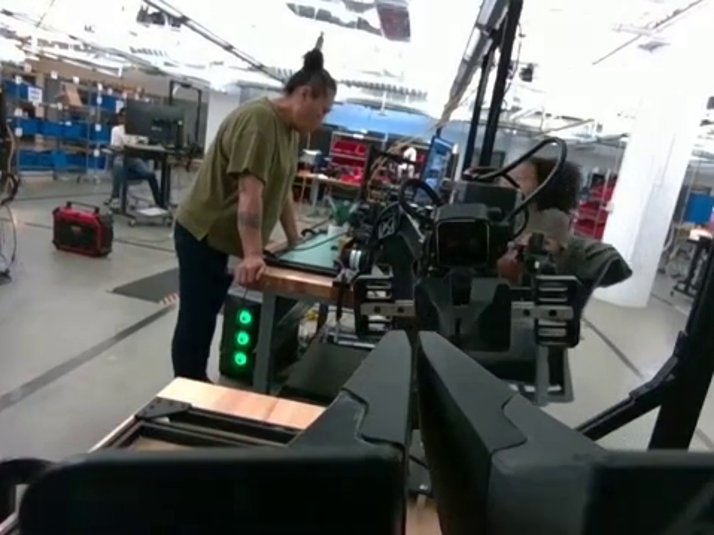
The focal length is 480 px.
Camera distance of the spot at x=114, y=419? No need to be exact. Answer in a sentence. The camera sees the spot at x=114, y=419 at a depth of 7 feet.
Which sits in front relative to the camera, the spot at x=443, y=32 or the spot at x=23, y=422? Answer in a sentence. Of the spot at x=443, y=32 and the spot at x=23, y=422, the one in front from the camera's view is the spot at x=23, y=422.
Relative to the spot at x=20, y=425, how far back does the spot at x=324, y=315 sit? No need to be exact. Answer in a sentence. The additional distance from the camera to the spot at x=324, y=315, beyond the spot at x=20, y=425, is 2 feet.
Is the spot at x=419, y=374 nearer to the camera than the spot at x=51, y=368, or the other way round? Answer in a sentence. Looking at the spot at x=51, y=368 and the spot at x=419, y=374, what sits nearer the lens is the spot at x=419, y=374.
